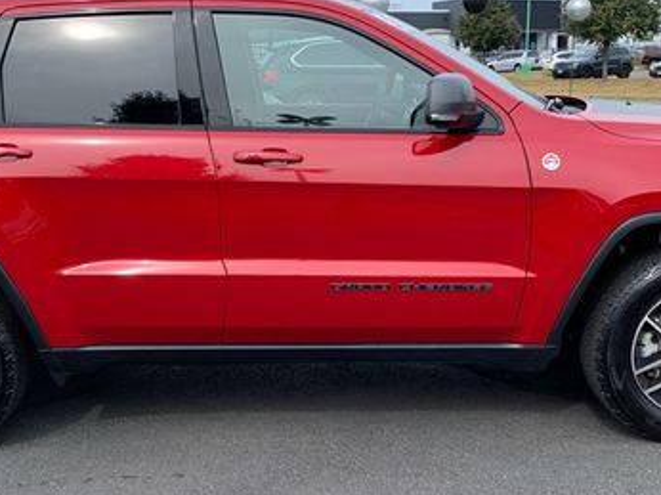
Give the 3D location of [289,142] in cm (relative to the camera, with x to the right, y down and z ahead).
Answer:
(-16, -40, 358)

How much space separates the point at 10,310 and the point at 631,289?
2524mm

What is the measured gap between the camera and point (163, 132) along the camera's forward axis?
3592 millimetres

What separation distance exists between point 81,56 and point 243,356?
137cm

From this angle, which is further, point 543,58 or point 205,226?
point 543,58

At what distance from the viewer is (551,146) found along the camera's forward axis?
3629 millimetres

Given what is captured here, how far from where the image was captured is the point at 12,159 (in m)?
3.54

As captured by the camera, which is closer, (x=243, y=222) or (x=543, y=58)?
(x=243, y=222)

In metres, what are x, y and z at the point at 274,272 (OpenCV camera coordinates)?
(-0.22, 0.10, 3.63)

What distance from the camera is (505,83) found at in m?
3.90

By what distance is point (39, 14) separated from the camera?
3.71m

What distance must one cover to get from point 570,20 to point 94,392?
34.3m

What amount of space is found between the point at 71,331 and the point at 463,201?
1.66 meters

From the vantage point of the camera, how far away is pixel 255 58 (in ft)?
12.4

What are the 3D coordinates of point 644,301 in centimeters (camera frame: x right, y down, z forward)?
(125, 22, 372)

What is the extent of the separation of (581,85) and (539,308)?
3161 centimetres

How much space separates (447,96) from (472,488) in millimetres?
1472

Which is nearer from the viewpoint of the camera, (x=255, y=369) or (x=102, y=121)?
(x=102, y=121)

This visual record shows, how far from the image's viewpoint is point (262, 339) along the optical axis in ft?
12.3

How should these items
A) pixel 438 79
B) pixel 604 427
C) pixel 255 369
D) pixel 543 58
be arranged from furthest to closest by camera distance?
pixel 543 58 → pixel 255 369 → pixel 604 427 → pixel 438 79

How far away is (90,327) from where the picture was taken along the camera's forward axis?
12.1 feet

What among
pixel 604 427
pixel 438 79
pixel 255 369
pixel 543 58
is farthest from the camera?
pixel 543 58

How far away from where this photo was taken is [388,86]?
369cm
